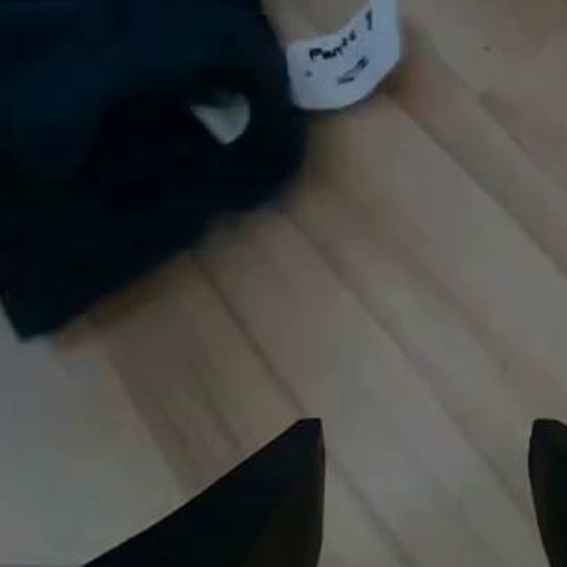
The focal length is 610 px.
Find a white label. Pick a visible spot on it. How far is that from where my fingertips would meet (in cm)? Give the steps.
Where the fingertips would meet: pixel (434, 442), depth: about 10.9 cm
White label: pixel (342, 53), depth: about 22.5 cm
Forward = object depth - fingertip depth = 22.5 - 10.9 = 11.6 cm
Right of the fingertips: about -2.3 cm
Down from the fingertips: about -12.5 cm
Distance = sqrt(forward^2 + right^2 + down^2) = sqrt(11.6^2 + (-2.3)^2 + (-12.5)^2) = 17.2 cm
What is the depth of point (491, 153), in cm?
20.3
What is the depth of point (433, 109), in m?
0.212
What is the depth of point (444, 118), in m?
0.210
